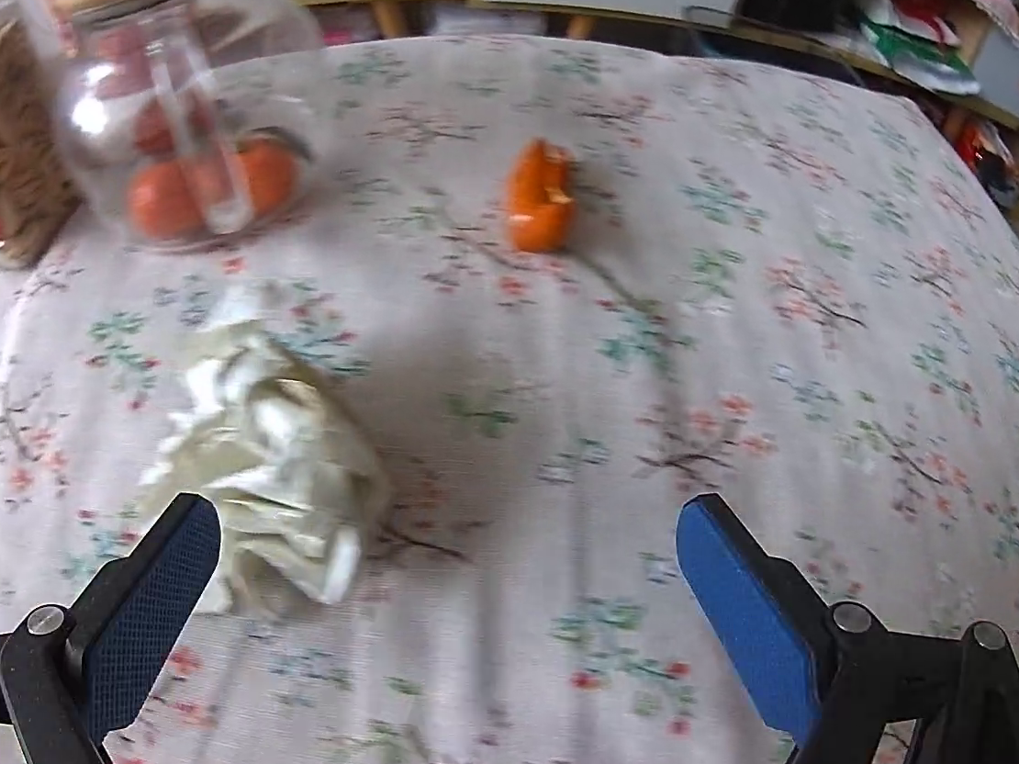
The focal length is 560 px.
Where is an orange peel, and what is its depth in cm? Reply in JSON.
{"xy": [541, 198], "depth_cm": 22.5}
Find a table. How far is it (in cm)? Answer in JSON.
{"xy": [745, 290], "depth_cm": 22.2}
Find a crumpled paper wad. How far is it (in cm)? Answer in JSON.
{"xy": [273, 455], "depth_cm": 13.5}
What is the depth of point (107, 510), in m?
0.164
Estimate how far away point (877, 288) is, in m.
0.226
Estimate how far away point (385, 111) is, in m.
0.284
